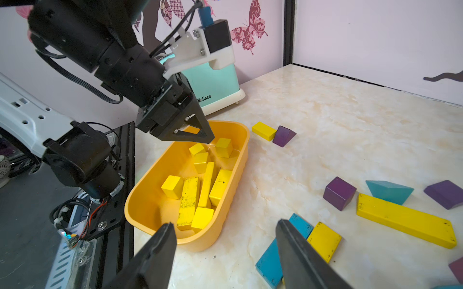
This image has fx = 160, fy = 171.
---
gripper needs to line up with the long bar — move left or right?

Right.

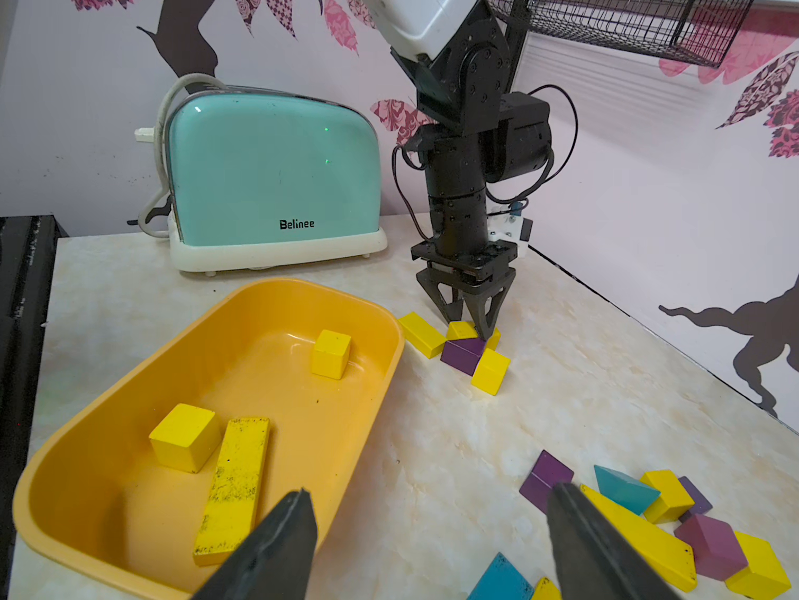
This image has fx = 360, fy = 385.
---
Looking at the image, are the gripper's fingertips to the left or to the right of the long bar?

Left.

